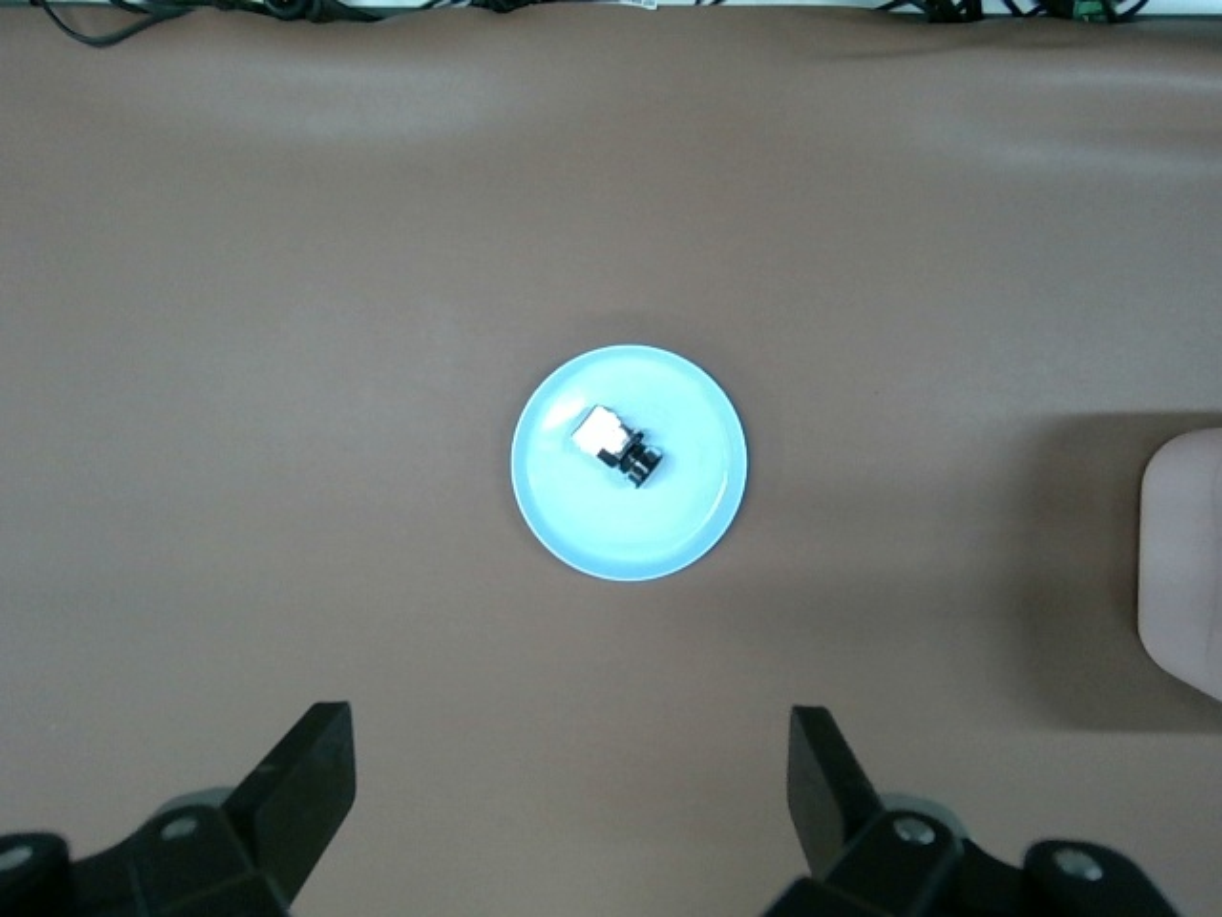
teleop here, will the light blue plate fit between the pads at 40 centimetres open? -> yes
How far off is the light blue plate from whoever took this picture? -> ~59.9 centimetres
